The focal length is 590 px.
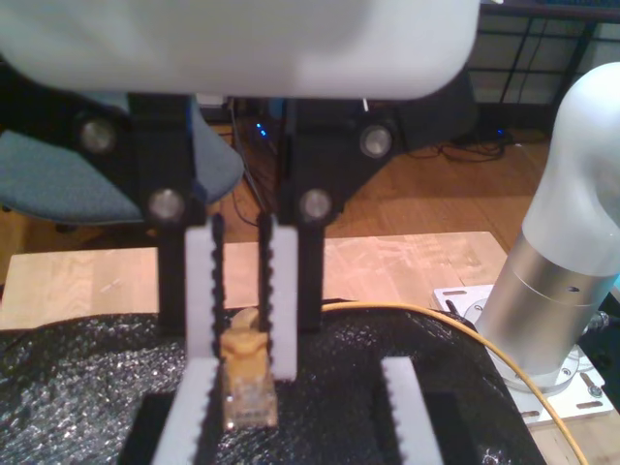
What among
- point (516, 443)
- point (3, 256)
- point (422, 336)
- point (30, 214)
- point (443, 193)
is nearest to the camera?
point (516, 443)

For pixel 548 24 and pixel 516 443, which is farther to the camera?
pixel 548 24

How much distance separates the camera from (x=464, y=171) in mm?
2485

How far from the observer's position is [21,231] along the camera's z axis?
187.6 centimetres

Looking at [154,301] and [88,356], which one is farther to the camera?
[154,301]

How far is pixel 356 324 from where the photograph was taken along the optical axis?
58.1 centimetres

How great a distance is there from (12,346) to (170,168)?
46.1 cm

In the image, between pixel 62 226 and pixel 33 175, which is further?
pixel 62 226

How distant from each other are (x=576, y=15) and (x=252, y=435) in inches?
74.46

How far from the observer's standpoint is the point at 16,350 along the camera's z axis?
1.689 feet

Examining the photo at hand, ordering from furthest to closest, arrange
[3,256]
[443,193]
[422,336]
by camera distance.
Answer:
[443,193], [3,256], [422,336]

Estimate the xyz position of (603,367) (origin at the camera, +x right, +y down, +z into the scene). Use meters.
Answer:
(0.326, 0.146, 0.666)

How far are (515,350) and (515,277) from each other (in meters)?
0.085

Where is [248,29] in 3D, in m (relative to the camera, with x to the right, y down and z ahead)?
(-0.011, -0.036, 0.102)

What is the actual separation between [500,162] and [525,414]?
2131 mm

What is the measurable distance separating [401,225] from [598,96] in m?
1.698

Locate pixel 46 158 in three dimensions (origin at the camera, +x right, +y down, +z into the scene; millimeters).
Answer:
(-583, -173, 1310)

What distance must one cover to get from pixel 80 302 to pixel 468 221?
1.778 m

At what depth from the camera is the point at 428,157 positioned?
2.546 m

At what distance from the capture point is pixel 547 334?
1.954ft

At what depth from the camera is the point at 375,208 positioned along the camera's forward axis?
7.256 ft

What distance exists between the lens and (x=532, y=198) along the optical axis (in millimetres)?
2396

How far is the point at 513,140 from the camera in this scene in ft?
8.985
